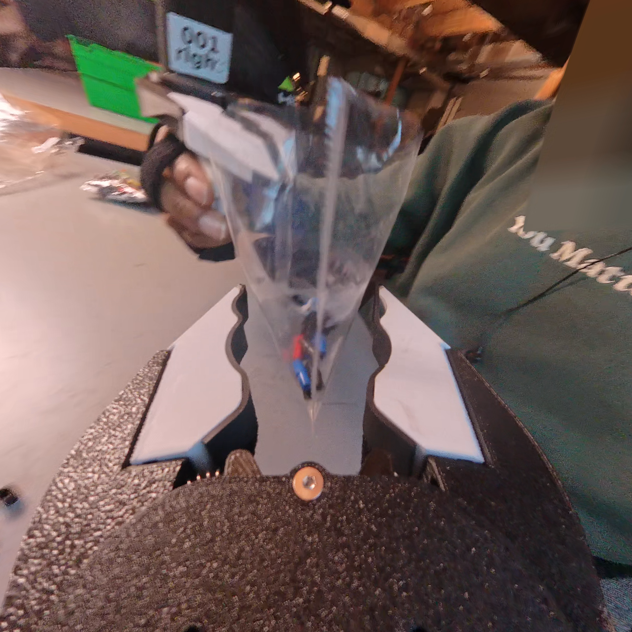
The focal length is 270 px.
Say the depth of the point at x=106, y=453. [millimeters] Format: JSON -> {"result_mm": 60}
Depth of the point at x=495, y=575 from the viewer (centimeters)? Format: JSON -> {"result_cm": 4}
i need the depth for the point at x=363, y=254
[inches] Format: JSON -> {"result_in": 4}
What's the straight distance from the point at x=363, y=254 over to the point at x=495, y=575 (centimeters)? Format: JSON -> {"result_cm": 8}
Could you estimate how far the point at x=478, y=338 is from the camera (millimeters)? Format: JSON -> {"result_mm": 250}
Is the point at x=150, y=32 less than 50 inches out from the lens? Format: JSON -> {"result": true}
